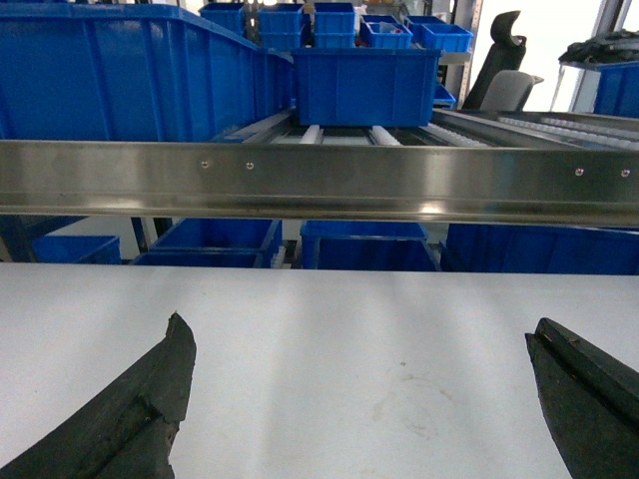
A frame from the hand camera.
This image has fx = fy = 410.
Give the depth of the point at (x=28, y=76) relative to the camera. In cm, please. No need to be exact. 49 cm
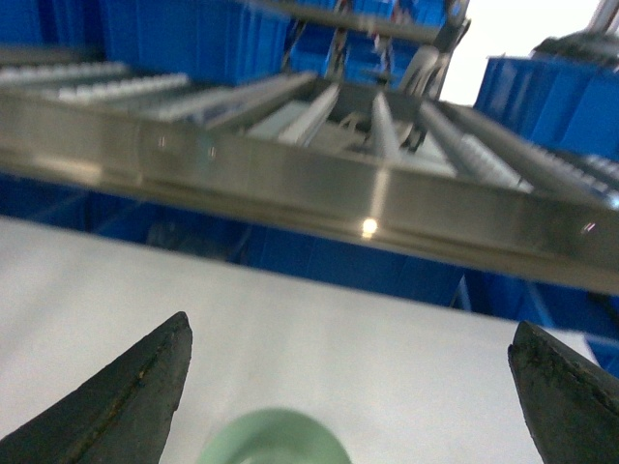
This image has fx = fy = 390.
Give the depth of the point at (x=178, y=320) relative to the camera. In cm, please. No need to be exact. 9 cm
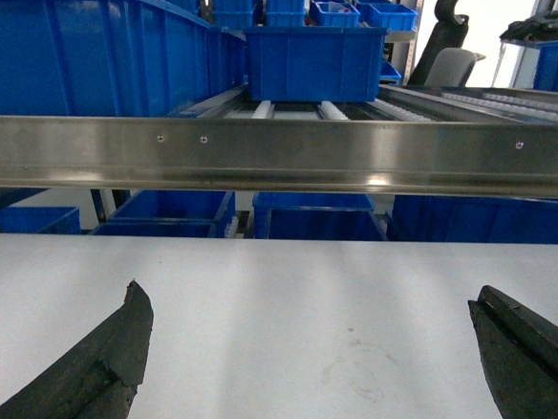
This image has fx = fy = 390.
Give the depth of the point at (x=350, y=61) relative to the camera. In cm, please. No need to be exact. 95 cm
